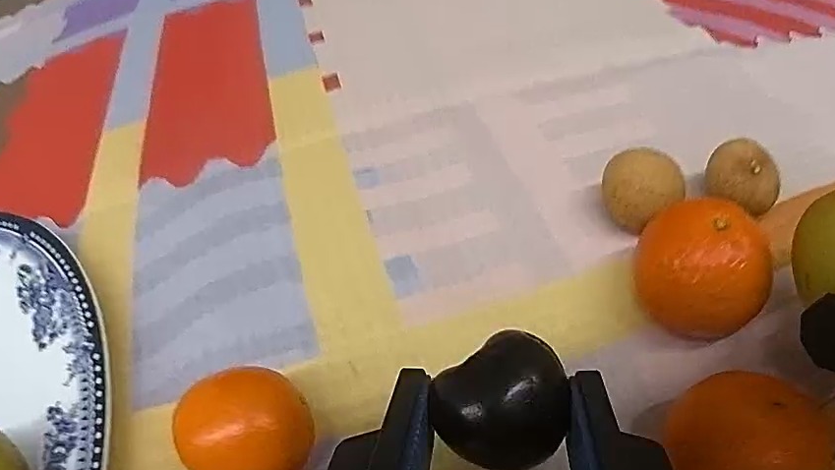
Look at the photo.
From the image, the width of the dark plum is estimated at 2.7 cm.
